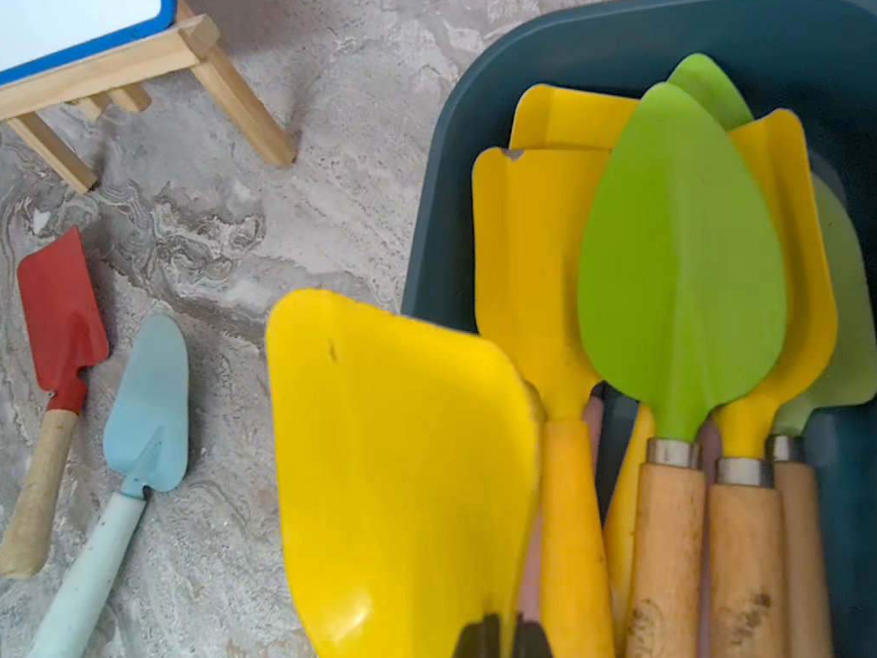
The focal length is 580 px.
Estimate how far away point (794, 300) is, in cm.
18.0
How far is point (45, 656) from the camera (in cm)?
29.1
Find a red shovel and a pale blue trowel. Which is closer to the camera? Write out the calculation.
Red shovel: at (54, 285), depth ≈ 38.4 cm
Pale blue trowel: at (146, 433), depth ≈ 32.9 cm
Depths: 32.9 < 38.4
Answer: pale blue trowel
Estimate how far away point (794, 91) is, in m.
0.216
